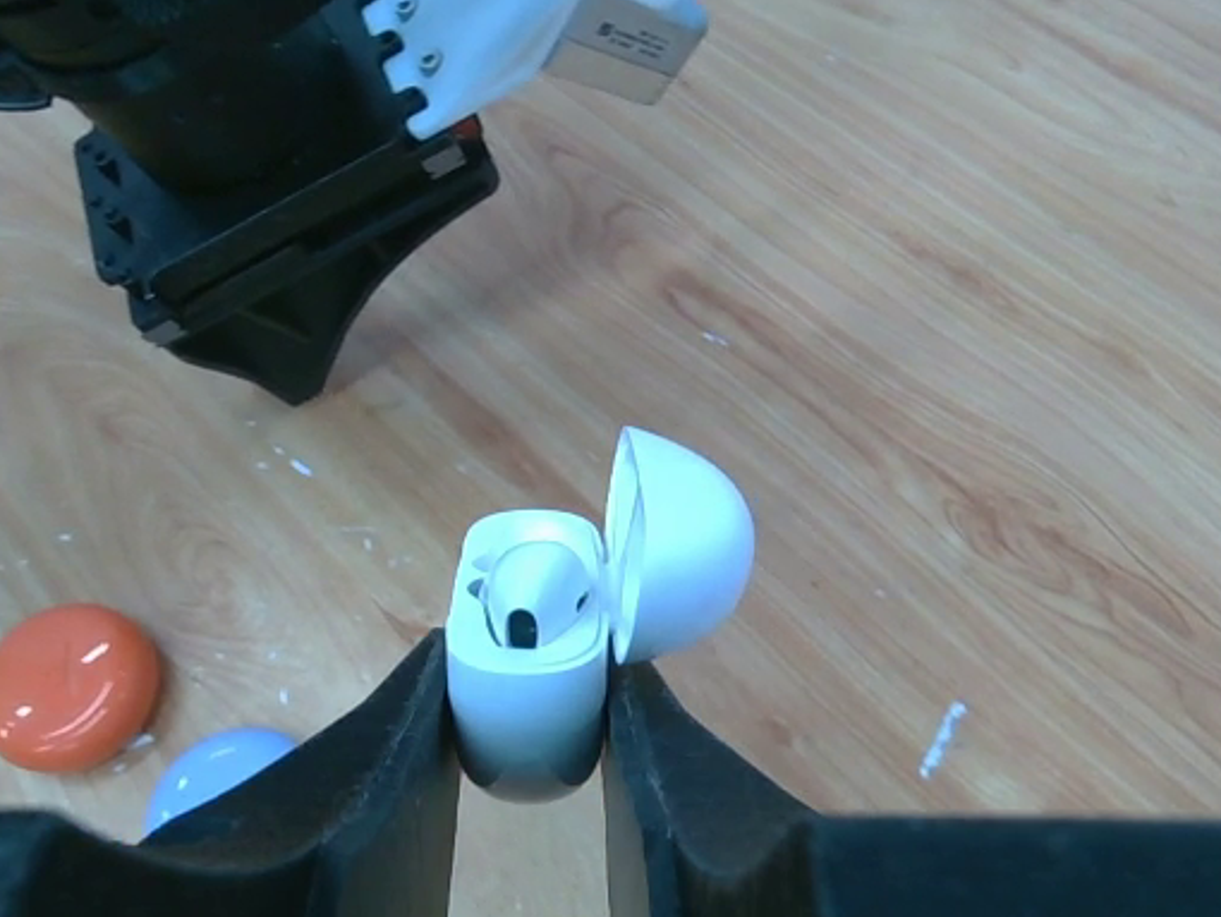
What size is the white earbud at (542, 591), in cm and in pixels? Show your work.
True span ≈ 1.4 cm
Opposite edges: (486, 610), (588, 576)
Span in pixels = √((588 − 486)² + (610 − 576)²) = 108 px
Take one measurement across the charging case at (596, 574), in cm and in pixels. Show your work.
True span ≈ 4.6 cm
Opposite edges: (457, 734), (698, 458)
Span in pixels = √((698 − 457)² + (734 − 458)²) = 366 px
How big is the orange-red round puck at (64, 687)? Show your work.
True span ≈ 4.8 cm
Opposite edges: (9, 632), (123, 745)
Span in pixels = √((123 − 9)² + (745 − 632)²) = 161 px
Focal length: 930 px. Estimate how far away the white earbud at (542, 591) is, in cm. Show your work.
Depth = focal length × true span ÷ span in pixels = 930 × 1.4 ÷ 108 = 12.1 cm
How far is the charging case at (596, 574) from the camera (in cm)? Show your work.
Depth = focal length × true span ÷ span in pixels = 930 × 4.6 ÷ 366 = 11.7 cm
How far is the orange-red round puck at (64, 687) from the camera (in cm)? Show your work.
Depth = focal length × true span ÷ span in pixels = 930 × 4.8 ÷ 161 = 27.7 cm
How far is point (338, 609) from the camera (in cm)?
29.2
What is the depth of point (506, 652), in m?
0.111
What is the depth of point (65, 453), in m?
0.317
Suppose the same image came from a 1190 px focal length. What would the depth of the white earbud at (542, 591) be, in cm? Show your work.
Depth = focal length × true span ÷ span in pixels = 1190 × 1.4 ÷ 108 = 15.4 cm
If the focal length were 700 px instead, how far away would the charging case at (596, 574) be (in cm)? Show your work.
Depth = focal length × true span ÷ span in pixels = 700 × 4.6 ÷ 366 = 8.8 cm
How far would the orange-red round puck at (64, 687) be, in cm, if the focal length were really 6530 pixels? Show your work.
Depth = focal length × true span ÷ span in pixels = 6530 × 4.8 ÷ 161 = 194.7 cm
